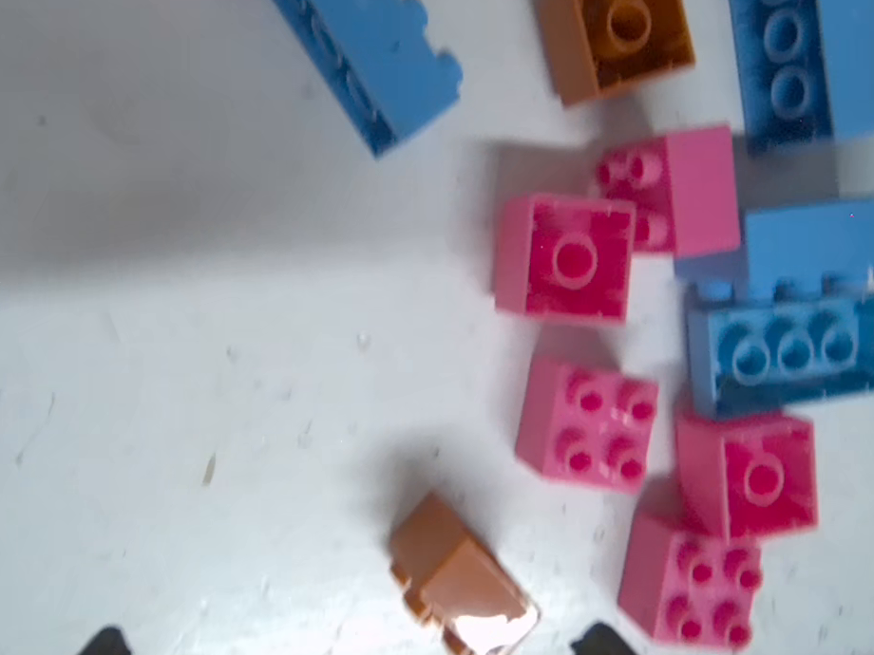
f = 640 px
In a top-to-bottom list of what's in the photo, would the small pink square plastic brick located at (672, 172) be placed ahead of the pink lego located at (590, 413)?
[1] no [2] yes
2
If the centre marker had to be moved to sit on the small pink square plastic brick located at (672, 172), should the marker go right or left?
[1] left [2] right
2
